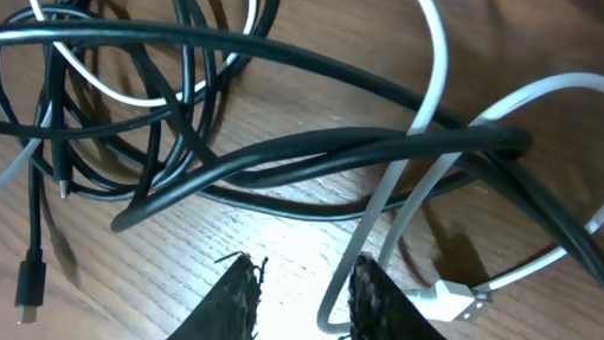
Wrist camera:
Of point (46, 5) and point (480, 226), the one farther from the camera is point (46, 5).
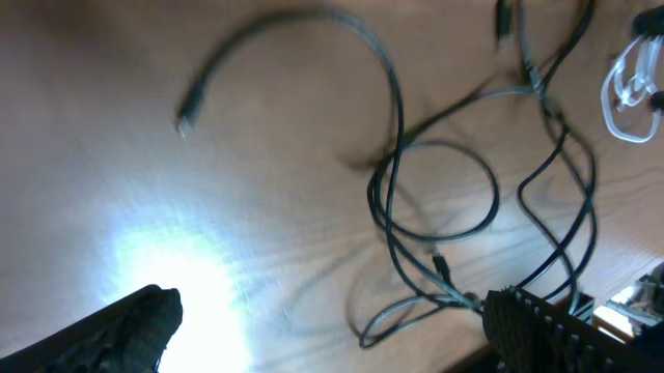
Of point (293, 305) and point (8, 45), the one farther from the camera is point (293, 305).
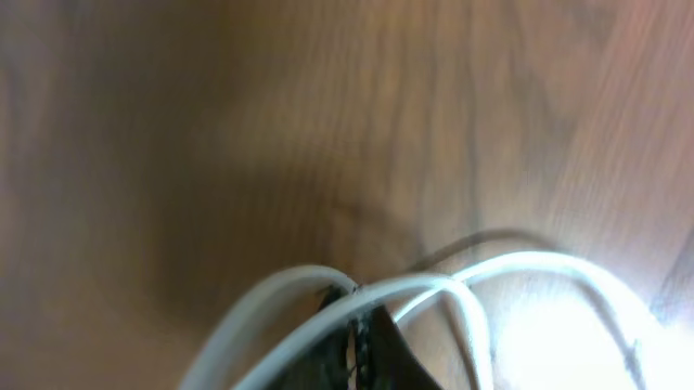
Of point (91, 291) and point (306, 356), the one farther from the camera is point (91, 291).
